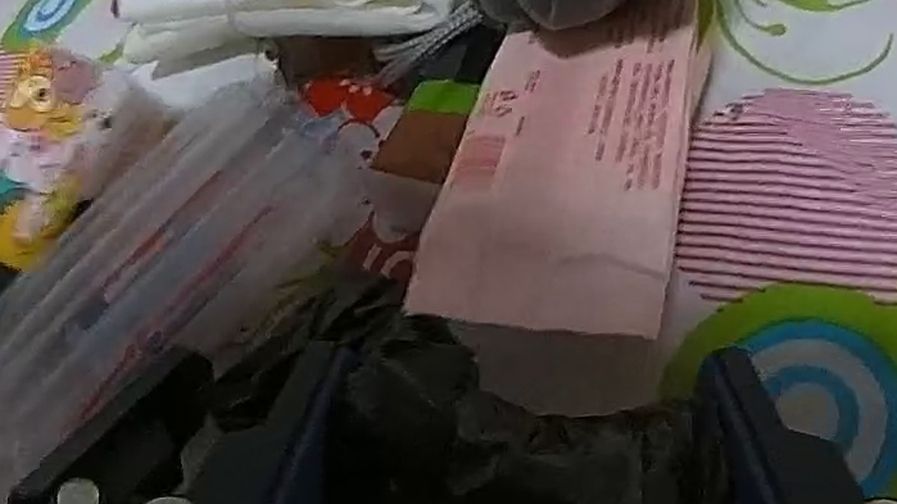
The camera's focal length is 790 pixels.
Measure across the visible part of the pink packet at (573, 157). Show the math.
Physical size ~ 3.9 cm
Edges: (462, 139), (683, 175)
Size in pixels = sqrt((683 - 462)**2 + (175 - 139)**2) = 224 px
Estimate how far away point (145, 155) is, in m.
0.167
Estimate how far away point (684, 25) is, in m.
0.155
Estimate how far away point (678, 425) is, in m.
0.104
